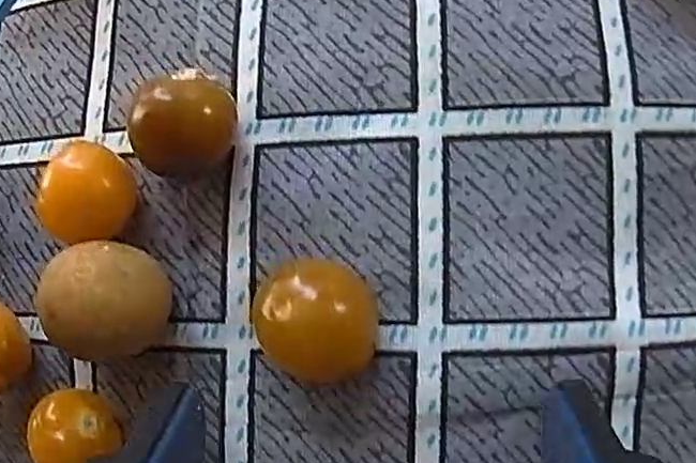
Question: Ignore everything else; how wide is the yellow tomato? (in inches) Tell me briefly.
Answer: The yellow tomato measures 0.9in across.

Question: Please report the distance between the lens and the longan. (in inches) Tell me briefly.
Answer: The depth of the longan is 4.7in.

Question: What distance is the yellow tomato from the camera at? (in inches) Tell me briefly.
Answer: The z-distance from the camera to the yellow tomato is 4.6in.

